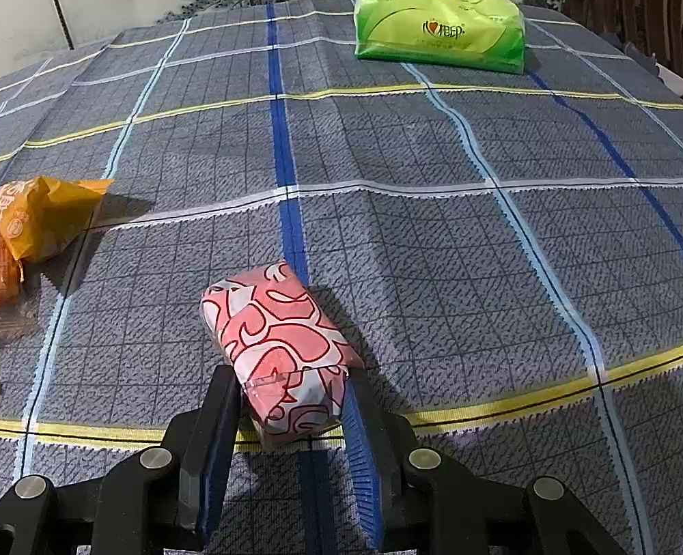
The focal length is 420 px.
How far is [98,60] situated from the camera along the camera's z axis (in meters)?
0.36

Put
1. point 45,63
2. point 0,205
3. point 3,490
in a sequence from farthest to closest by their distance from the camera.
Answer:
1. point 45,63
2. point 0,205
3. point 3,490

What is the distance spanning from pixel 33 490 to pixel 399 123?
0.24 m

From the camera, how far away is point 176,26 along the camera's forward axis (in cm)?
41.9

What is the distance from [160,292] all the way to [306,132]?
4.98 inches

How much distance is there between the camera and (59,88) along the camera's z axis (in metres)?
0.33

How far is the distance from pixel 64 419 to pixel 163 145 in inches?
6.81

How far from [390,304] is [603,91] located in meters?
0.30

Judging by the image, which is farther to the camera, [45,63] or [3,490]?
[45,63]

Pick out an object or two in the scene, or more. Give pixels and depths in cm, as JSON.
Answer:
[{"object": "pink patterned packet", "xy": [279, 347], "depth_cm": 11.6}, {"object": "tablecloth", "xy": [422, 244], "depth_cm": 17.2}, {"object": "tissue pack", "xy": [439, 22], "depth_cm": 26.7}]

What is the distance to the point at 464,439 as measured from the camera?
0.12 metres

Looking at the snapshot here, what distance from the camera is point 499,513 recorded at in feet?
0.22

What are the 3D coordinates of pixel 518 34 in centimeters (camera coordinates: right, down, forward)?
(14.3, -18.4, 26.4)

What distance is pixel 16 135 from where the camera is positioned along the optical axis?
0.27 meters

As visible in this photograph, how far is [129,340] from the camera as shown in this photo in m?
0.14

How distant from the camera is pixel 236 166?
0.21m

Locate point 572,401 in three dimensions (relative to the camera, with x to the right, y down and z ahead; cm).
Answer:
(8.1, 4.2, 12.6)

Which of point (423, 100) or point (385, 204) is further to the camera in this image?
point (423, 100)
